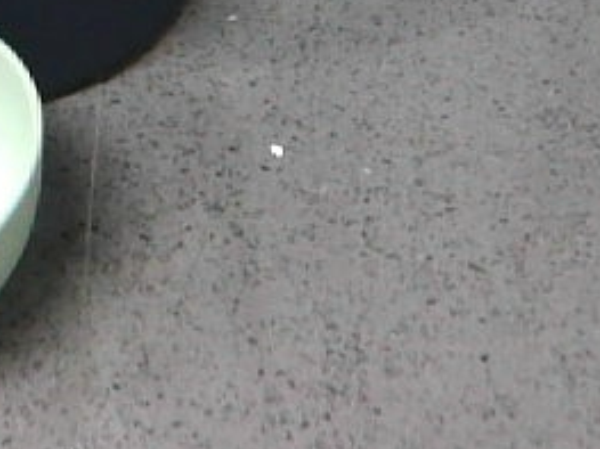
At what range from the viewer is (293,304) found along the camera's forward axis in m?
0.343

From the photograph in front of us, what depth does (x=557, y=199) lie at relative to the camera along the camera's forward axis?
37.1cm

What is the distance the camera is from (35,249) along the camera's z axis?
0.359 metres

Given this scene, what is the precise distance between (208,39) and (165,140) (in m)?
0.054

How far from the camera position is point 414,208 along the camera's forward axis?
369mm

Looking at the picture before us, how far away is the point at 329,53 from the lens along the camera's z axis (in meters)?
0.419

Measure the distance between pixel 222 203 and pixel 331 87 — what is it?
66 millimetres

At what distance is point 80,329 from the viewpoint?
1.108 ft

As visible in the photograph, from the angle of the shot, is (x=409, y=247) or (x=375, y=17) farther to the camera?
(x=375, y=17)

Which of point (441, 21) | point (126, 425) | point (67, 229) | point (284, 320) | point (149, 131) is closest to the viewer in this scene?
point (126, 425)

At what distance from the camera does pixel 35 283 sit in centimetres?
34.9

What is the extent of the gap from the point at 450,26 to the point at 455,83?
31mm

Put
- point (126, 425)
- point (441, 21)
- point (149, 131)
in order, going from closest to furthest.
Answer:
point (126, 425) < point (149, 131) < point (441, 21)

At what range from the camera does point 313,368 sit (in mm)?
328

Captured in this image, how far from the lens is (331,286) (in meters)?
0.348

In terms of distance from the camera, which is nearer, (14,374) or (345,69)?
(14,374)

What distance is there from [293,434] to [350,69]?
6.00 inches

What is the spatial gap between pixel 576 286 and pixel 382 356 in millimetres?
64

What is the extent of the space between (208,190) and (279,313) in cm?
5.6

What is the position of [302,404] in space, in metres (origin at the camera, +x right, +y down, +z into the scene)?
(0.001, 0.051, 0.320)

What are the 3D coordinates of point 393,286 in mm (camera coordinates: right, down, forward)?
(28, 19, 348)

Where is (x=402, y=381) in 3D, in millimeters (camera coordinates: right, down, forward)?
(29, 45, 326)
